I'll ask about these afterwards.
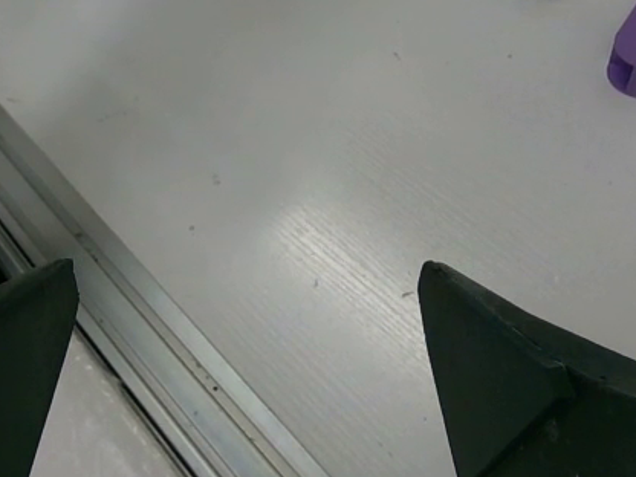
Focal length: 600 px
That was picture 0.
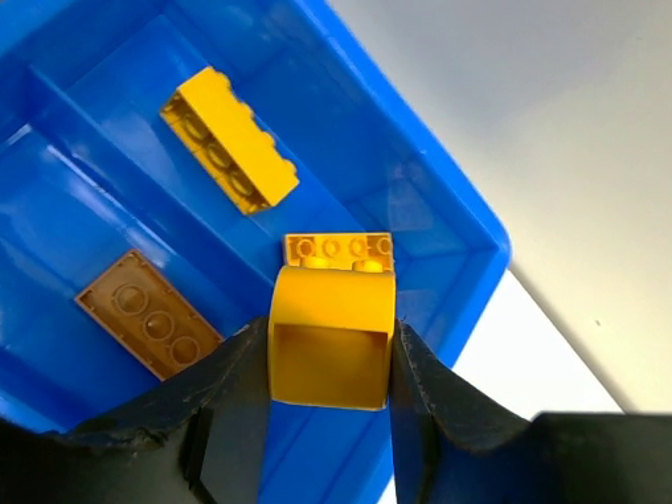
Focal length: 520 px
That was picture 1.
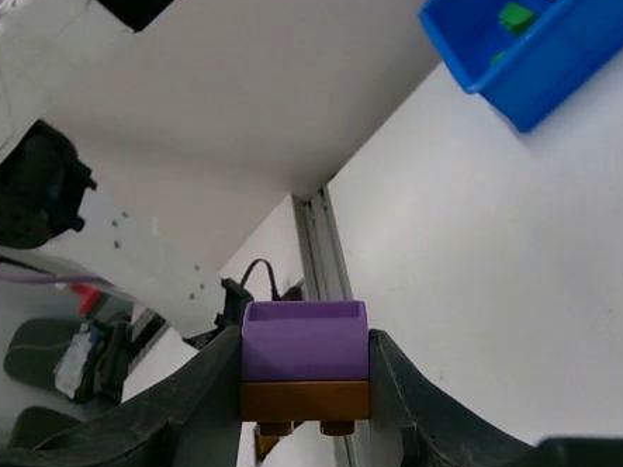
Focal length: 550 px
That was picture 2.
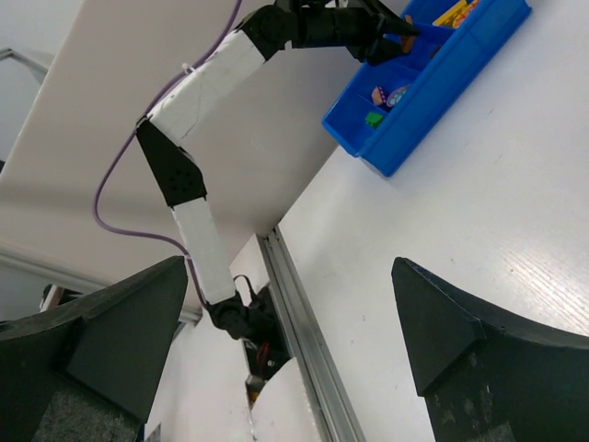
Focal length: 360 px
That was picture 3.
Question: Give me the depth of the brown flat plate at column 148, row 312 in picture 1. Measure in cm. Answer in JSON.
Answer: {"value_cm": 22.6}

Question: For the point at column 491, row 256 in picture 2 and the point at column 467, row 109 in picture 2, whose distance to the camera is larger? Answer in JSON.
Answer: {"value": "point at column 467, row 109 in picture 2"}

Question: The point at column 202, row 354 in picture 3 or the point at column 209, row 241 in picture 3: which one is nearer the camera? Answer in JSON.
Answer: {"value": "point at column 209, row 241 in picture 3"}

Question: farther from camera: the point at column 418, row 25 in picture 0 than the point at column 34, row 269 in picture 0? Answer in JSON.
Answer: {"value": true}

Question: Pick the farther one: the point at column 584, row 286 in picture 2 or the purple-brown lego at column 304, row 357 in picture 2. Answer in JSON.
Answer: {"value": "point at column 584, row 286 in picture 2"}

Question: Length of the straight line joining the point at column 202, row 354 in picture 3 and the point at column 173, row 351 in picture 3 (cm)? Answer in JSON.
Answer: {"value_cm": 20.9}

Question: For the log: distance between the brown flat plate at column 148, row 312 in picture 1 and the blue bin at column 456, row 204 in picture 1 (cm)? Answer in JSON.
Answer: {"value_cm": 14.5}

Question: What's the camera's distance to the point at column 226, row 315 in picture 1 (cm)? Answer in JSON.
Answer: {"value_cm": 25.0}

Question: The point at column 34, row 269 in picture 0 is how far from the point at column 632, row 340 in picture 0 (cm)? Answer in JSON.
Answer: {"value_cm": 31.2}

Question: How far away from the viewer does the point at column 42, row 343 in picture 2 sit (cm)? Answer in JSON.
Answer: {"value_cm": 287.8}

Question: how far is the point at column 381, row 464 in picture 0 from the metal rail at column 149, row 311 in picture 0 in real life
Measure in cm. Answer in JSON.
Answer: {"value_cm": 18.6}

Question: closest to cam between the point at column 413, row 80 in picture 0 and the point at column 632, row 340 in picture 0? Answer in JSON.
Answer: {"value": "point at column 632, row 340 in picture 0"}

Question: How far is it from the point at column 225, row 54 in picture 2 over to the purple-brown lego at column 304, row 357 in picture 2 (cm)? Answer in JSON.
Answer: {"value_cm": 66.8}

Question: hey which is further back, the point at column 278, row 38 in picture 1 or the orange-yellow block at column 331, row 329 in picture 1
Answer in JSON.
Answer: {"value": "point at column 278, row 38 in picture 1"}

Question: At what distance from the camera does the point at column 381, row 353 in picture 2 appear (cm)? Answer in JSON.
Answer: {"value_cm": 11.9}

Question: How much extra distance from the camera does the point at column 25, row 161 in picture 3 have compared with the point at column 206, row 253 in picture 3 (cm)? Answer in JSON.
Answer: {"value_cm": 12.8}

